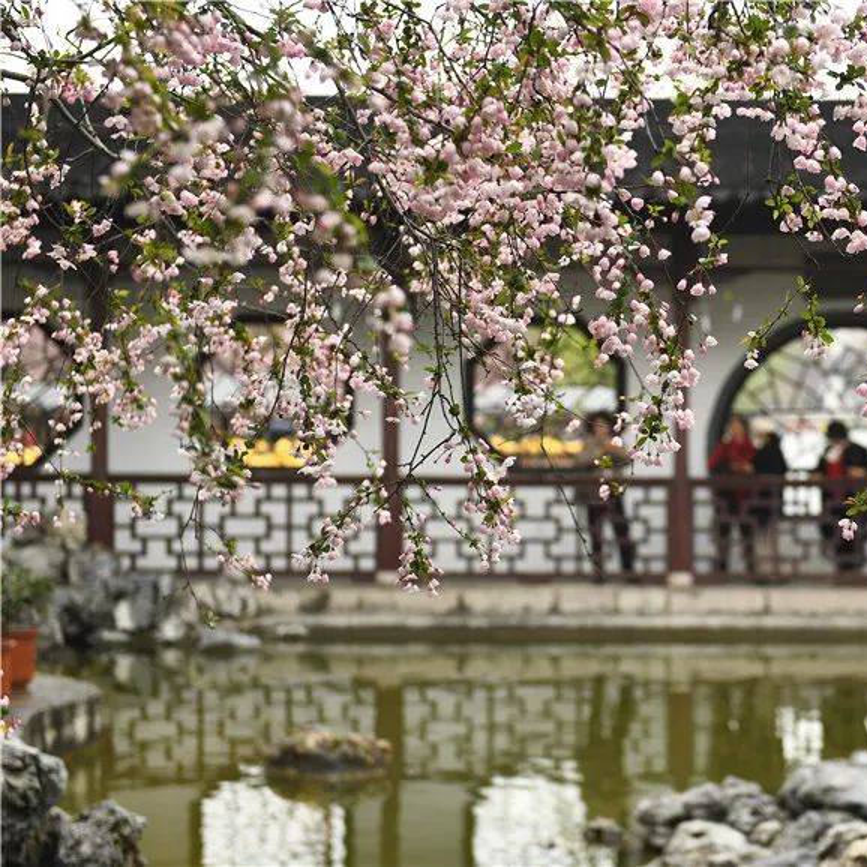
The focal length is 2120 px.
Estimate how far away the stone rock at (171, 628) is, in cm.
1729.7
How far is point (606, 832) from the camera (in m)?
10.023
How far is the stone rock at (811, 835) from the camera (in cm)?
959.4
